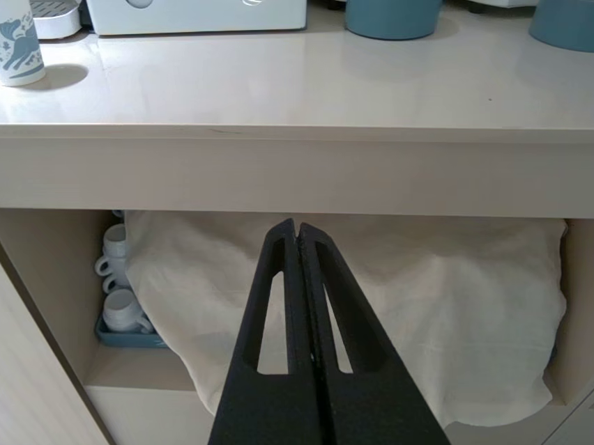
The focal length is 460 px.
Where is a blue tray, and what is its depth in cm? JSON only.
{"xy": [125, 340], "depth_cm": 83.6}
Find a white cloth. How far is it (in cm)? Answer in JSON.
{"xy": [457, 274], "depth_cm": 69.2}
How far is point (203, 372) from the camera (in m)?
0.767
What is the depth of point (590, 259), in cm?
68.9
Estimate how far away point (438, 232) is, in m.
0.714
